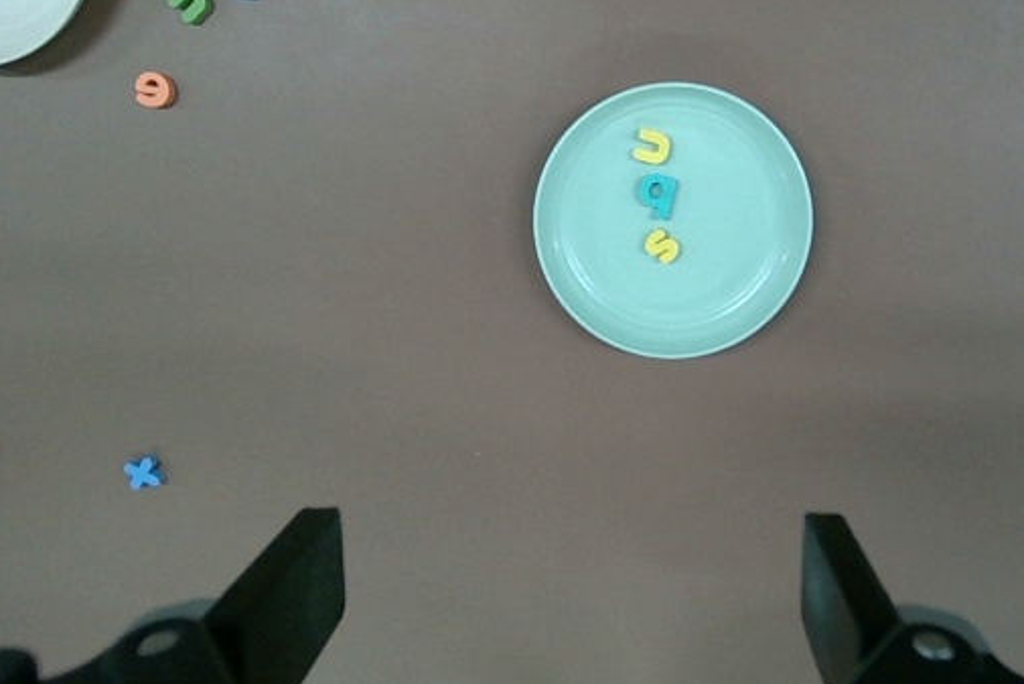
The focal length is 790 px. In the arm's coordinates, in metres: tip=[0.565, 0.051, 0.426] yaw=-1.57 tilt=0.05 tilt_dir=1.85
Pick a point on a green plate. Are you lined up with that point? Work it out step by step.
Green plate: pixel (749, 226)
Going straight down, the gripper lands at: (638, 251)
Error right in the image: about 0.081 m
Error up in the image: about 0.018 m
Image right, in the arm's axes = (cos(yaw), sin(yaw)) = (cos(-1.57), sin(-1.57)) = (0.001, -1.000)
Image up, in the arm's axes = (-sin(yaw), cos(yaw)) = (1.000, 0.001)
Move = error right * image right + error up * image up = 0.081 * (0.001, -1.000) + 0.018 * (1.000, 0.001) = (0.018, -0.081) m
New position = tip + move = (0.565, 0.051) + (0.018, -0.081) = (0.583, -0.030) m
Distance to move = sqrt(0.018^2 + (-0.081)^2) = 0.083 m
Lined up (within 0.02 m)? 0.083 >= 0.02, so no
